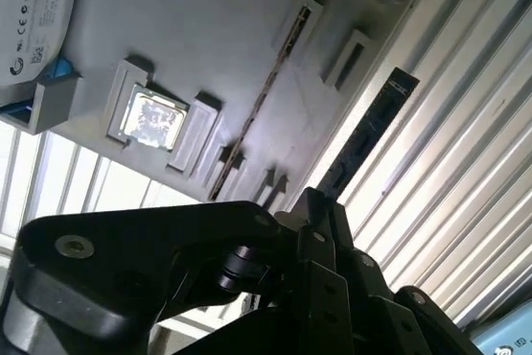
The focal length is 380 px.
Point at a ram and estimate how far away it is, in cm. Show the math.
Location: (368, 130)
Edges: (327, 194), (407, 74)
Apparent span = sqrt((407 - 327)^2 + (194 - 74)^2) = 144 px
Actual span ≈ 5.4 cm
Distance from the camera = focal length * actual span / apparent span = 380 * 5.4 / 144 = 14.2 cm
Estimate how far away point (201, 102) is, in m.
0.242
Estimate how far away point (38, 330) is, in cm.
6.7
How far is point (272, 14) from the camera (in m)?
0.226
